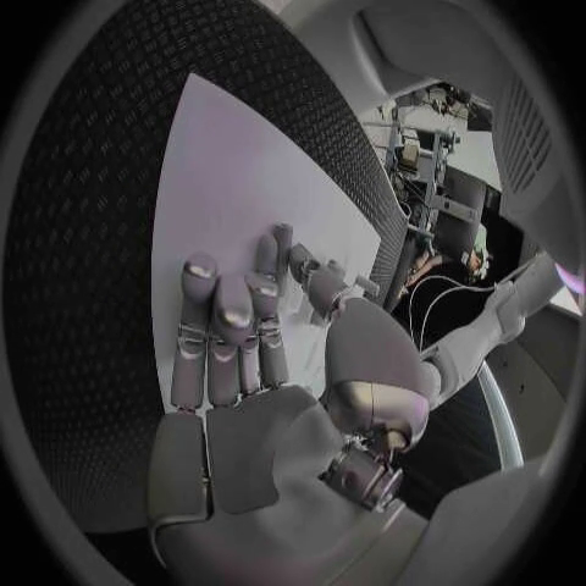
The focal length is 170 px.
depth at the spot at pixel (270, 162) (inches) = 4.3
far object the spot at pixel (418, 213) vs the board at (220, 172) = spot at pixel (418, 213)
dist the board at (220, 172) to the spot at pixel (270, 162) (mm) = 40
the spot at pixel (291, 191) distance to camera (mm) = 132
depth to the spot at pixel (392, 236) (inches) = 16.4
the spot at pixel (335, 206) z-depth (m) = 0.182
